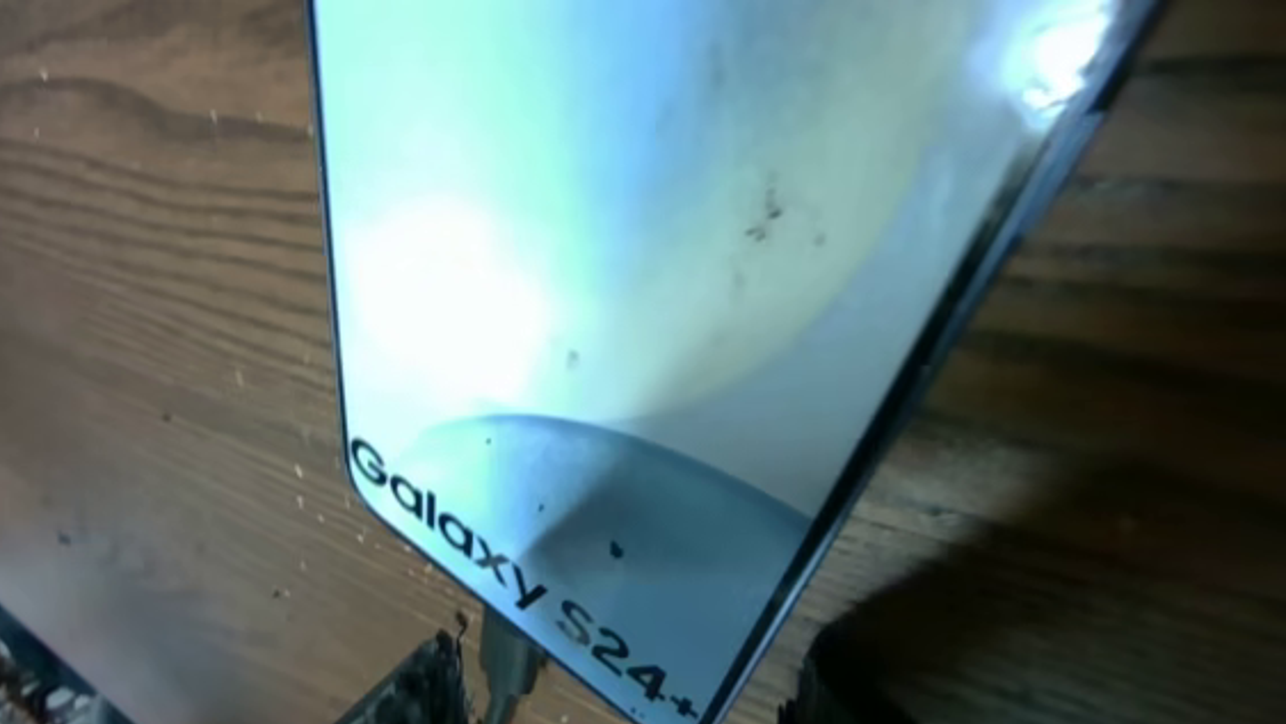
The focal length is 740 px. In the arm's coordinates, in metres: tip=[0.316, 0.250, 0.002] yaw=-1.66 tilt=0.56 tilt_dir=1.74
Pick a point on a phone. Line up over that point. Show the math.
Phone: at (684, 202)
Going straight down, the gripper lands at: (664, 655)
Gap right in the picture ≈ 0.001 m
Gap up in the picture ≈ 0.060 m
Picture right, in the arm's axes = (cos(yaw), sin(yaw)) = (cos(-1.66), sin(-1.66)) = (-0.089, -0.996)
Picture up, in the arm's axes = (-sin(yaw), cos(yaw)) = (0.996, -0.089)
Move = gap right × picture right + gap up × picture up = 0.001 × (-0.089, -0.996) + 0.060 × (0.996, -0.089) = (0.060, -0.006) m
Target = tip + move = (0.316, 0.250) + (0.060, -0.006) = (0.376, 0.244) m
Distance to move = √(0.060² + (-0.006)²) = 0.060 m
Lined up before the move (within 0.02 m)? 0.060 ≥ 0.02, so no
